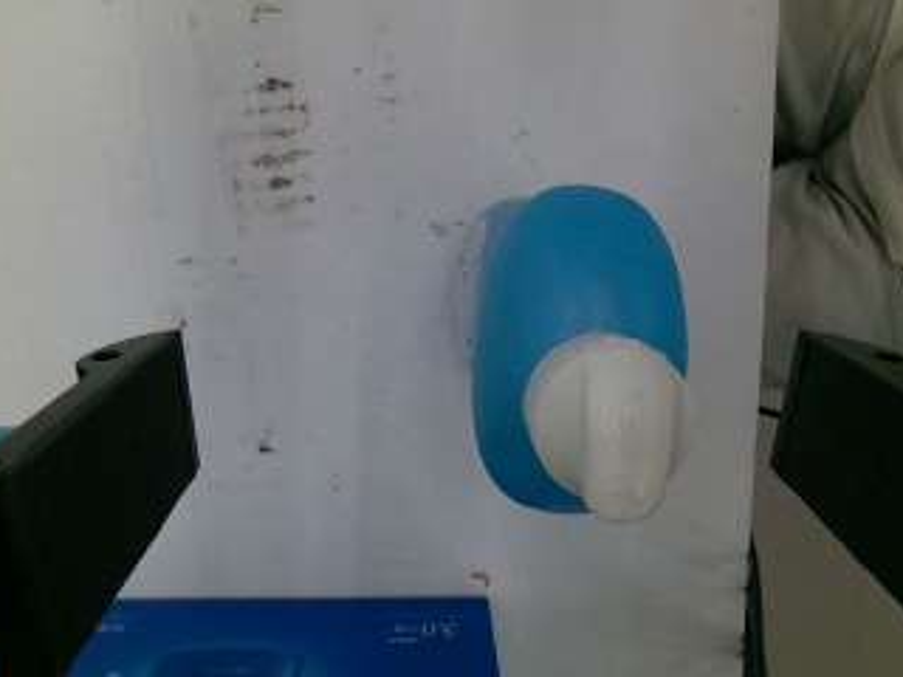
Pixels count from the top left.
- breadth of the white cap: 32 mm
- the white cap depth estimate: 115 mm
